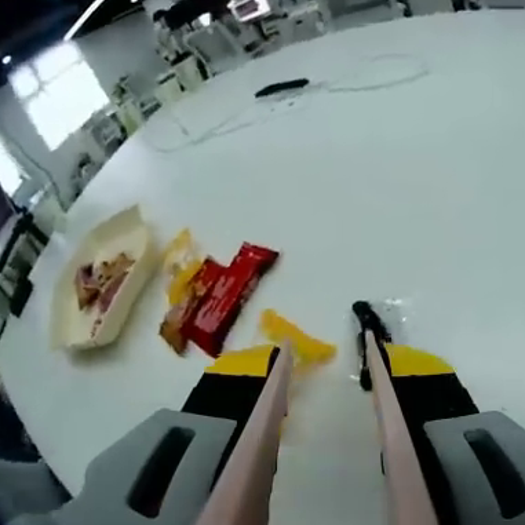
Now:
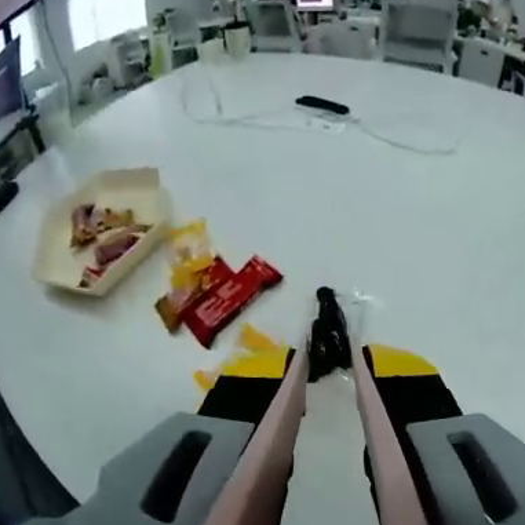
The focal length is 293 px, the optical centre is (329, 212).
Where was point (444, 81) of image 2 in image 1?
[397, 24]
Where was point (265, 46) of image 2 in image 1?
[220, 69]
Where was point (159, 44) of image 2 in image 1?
[127, 113]
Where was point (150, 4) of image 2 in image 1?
[104, 81]
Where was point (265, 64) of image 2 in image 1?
[219, 79]
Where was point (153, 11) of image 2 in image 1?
[109, 86]
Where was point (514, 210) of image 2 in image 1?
[509, 99]
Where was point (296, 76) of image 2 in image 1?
[251, 76]
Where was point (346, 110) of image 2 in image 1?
[305, 82]
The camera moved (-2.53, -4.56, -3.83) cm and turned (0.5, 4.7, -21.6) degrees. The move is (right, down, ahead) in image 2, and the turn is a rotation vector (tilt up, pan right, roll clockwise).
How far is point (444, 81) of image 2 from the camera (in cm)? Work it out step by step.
Match in image 1: (397, 24)
Lens distortion: too large to triangulate
Depth ~ 77.9 cm
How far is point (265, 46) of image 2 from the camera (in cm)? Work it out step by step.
Match in image 1: (220, 69)
Lens distortion: too large to triangulate
Depth ~ 186.7 cm
